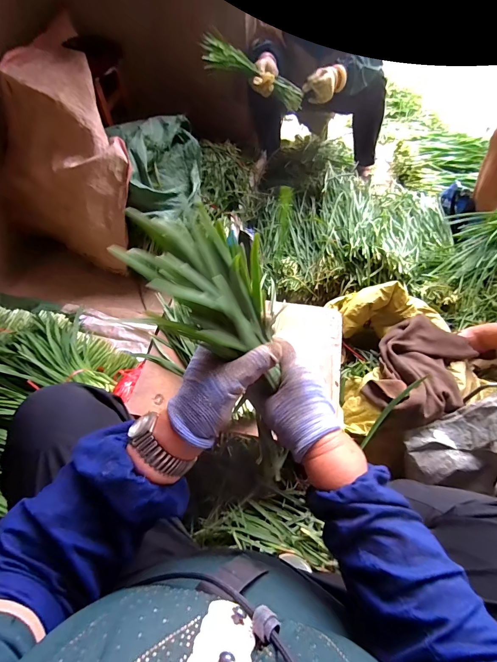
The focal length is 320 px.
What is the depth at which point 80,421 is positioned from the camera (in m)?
0.43

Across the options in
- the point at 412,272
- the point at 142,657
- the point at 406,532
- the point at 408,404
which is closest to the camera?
the point at 142,657

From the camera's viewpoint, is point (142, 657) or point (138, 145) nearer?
point (142, 657)

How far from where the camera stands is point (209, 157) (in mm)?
1275

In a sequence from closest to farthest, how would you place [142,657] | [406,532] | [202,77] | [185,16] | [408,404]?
[142,657] → [406,532] → [408,404] → [185,16] → [202,77]

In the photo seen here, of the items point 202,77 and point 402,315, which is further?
point 202,77

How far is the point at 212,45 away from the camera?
969 mm

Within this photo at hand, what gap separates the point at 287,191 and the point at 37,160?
2.999 ft

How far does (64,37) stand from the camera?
1.12 metres

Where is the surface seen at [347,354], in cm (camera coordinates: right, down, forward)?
(26.2, 6.2, 84.3)

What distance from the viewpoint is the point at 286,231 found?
48.19 inches

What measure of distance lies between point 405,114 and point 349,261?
4.721ft

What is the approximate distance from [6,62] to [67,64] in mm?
181

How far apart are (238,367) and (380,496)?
7.26 inches

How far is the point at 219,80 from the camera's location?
131.4 cm

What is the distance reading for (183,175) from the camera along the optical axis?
1124 millimetres

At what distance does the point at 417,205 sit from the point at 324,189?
1.220ft

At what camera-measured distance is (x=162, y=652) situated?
0.20 metres

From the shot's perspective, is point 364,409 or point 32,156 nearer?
point 364,409

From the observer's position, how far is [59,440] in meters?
0.41

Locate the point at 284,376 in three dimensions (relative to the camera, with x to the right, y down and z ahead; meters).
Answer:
(0.042, 0.053, 0.366)

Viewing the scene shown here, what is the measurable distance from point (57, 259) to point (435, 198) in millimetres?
1530

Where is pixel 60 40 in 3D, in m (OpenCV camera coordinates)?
(-0.657, -1.018, 1.117)
